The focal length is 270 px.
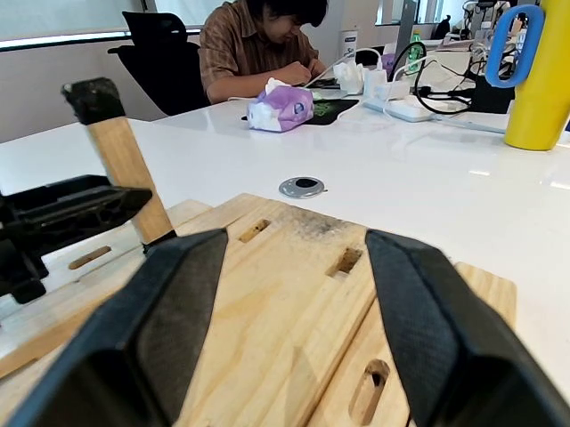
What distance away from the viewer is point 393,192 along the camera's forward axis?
1.074 feet

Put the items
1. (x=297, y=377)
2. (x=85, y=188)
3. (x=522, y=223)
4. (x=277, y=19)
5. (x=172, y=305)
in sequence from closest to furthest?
(x=172, y=305), (x=297, y=377), (x=85, y=188), (x=522, y=223), (x=277, y=19)

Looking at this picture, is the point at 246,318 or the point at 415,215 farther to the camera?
the point at 415,215

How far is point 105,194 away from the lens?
0.157 m

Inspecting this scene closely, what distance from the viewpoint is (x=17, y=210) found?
152 millimetres

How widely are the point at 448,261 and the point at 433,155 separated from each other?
16.07 inches

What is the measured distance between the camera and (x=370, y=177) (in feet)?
1.194

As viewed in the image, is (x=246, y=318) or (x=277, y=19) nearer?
(x=246, y=318)

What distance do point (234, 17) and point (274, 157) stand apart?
31.43 inches

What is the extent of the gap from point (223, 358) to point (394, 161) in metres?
0.367

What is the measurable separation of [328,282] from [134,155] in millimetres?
149

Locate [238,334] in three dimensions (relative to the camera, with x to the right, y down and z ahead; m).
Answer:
(-0.028, 0.061, 0.152)

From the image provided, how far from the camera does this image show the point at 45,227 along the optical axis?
136 mm

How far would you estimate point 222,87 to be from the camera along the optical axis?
2.962 feet

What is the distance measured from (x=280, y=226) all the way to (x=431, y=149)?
332mm

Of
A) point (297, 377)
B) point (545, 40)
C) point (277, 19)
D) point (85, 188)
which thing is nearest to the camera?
point (297, 377)

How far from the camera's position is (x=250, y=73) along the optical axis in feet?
3.386

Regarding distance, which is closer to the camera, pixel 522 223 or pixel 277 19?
pixel 522 223

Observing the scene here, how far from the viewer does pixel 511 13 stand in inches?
13.35

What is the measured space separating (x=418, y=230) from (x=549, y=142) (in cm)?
31.5

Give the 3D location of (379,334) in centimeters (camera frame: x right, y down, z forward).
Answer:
(4.9, 5.8, 14.7)

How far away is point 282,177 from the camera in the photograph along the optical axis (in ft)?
1.252

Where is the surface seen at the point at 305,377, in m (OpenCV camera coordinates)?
(0.008, 0.073, 0.130)
